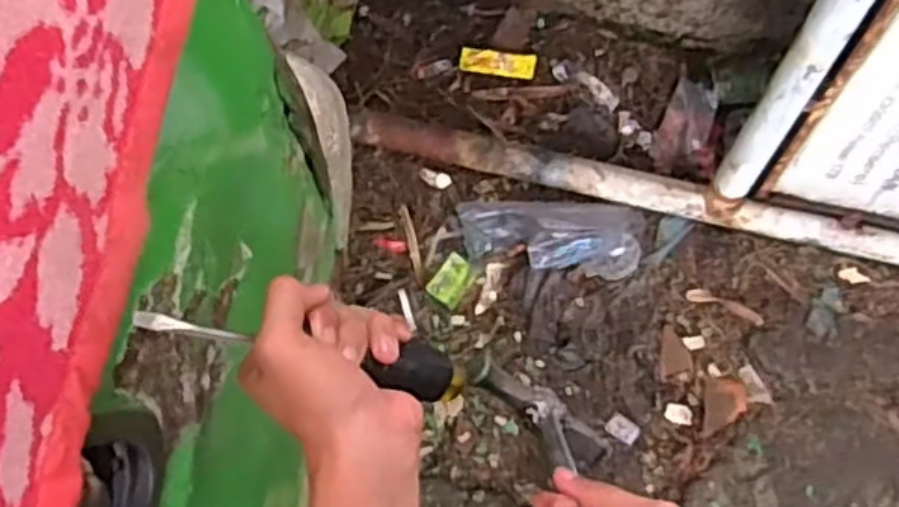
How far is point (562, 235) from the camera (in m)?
1.423
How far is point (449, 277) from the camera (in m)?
1.465
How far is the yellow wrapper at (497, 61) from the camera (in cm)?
148.7
